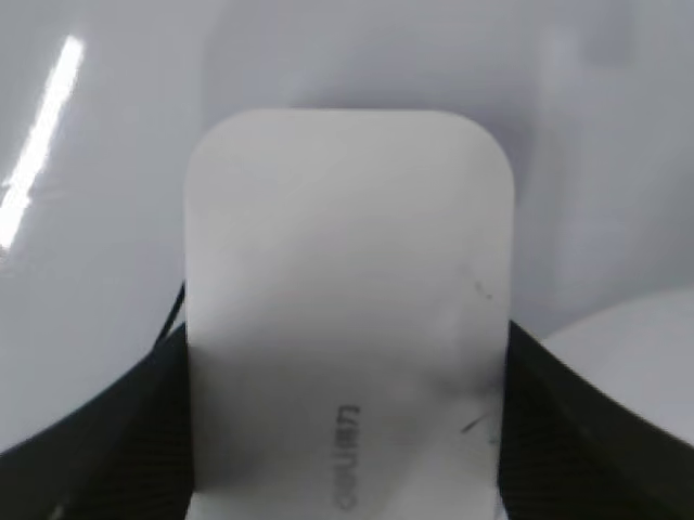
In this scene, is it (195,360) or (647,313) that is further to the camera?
(647,313)

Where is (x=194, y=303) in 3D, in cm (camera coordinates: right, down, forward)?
(-2.9, 1.2, 9.9)

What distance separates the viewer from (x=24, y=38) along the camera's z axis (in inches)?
5.38

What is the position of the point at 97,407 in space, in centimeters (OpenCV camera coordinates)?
(-3.8, 2.5, 8.1)

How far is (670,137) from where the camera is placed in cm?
12.9

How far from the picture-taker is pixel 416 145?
0.318 ft

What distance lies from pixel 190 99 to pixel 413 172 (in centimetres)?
7.0

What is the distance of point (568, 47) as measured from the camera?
0.414ft

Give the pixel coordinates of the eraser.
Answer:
(347, 282)

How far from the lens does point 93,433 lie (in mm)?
74

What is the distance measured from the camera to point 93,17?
0.133 m

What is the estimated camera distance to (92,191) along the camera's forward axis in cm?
14.6

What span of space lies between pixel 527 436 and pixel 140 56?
4.84 inches

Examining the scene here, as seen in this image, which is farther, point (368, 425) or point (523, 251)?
point (523, 251)

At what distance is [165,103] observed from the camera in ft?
0.451

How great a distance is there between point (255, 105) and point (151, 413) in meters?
0.081

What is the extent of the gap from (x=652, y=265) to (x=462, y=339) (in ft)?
0.227
